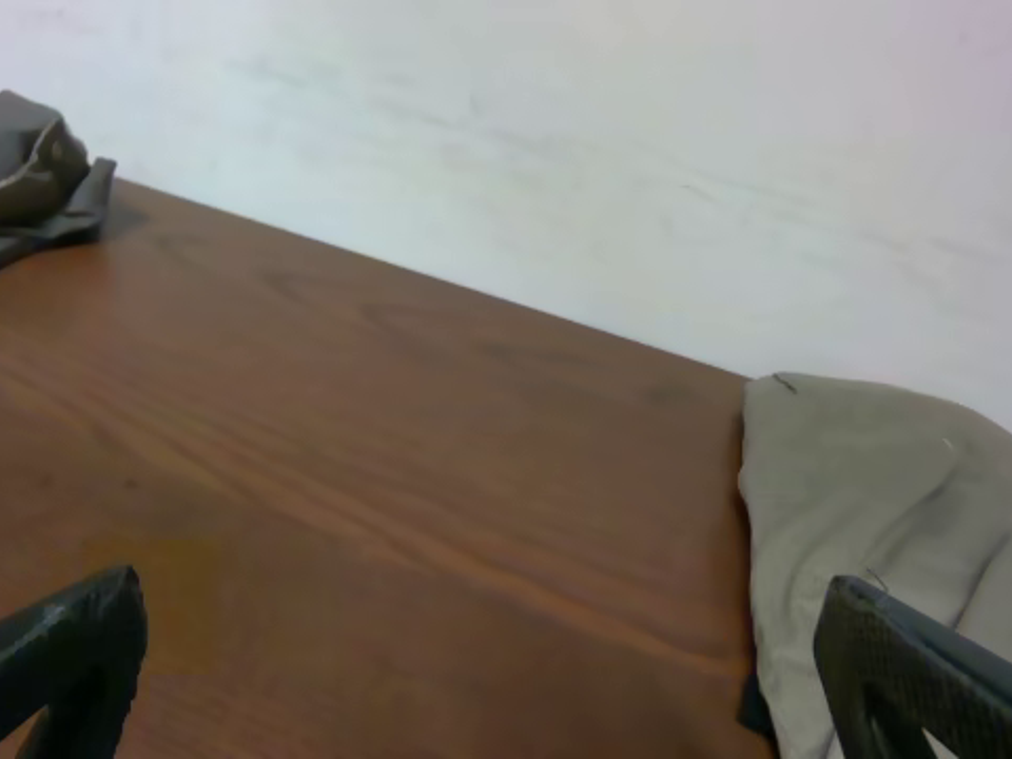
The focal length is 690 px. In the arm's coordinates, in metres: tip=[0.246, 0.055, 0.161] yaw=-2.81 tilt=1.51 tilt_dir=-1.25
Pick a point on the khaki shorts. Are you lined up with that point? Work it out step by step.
Khaki shorts: at (951, 528)
Spot straight below the gripper: below the picture
Error right in the picture ≈ 0.272 m
Error up in the picture ≈ 0.217 m
Picture right, in the arm's axes = (cos(yaw), sin(yaw)) = (cos(-2.81), sin(-2.81)) = (-0.946, -0.326)
Picture up, in the arm's axes = (-sin(yaw), cos(yaw)) = (0.326, -0.946)
Move = error right * picture right + error up * picture up = 0.272 * (-0.946, -0.326) + 0.217 * (0.326, -0.946) = (-0.187, -0.294) m
New position = tip + move = (0.246, 0.055) + (-0.187, -0.294) = (0.059, -0.239) m
Length of the move = sqrt((-0.187)^2 + (-0.294)^2) = 0.348 m
Lined up (within 0.02 m)? 0.348 >= 0.02, so no
